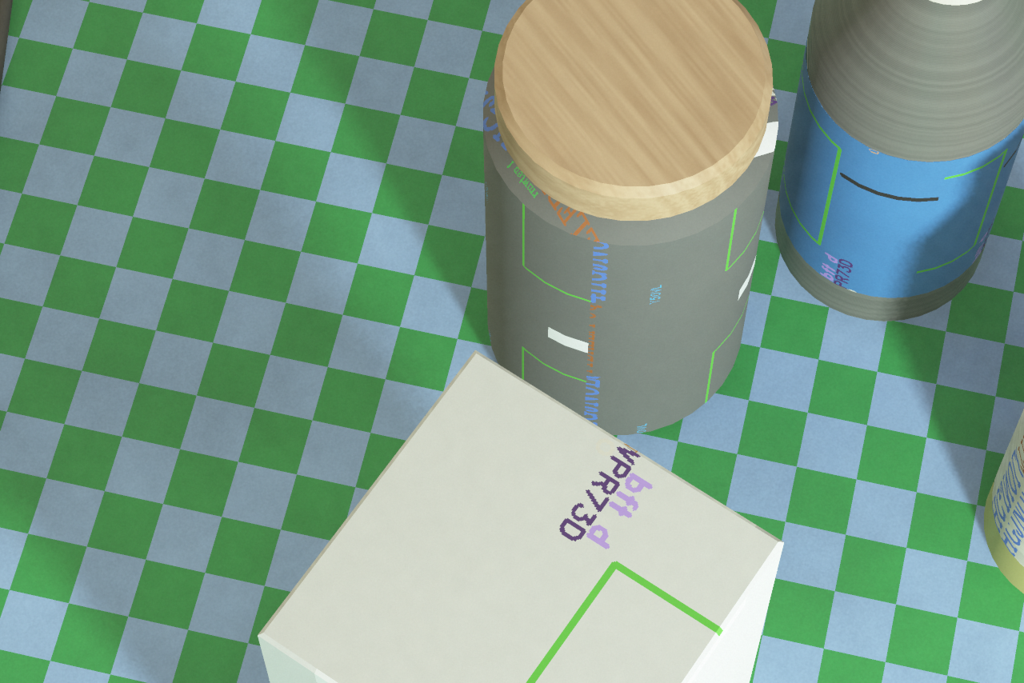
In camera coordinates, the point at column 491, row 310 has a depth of 72.4 cm.
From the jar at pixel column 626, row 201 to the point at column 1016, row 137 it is 12.2 cm.
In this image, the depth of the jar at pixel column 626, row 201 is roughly 62.0 cm.
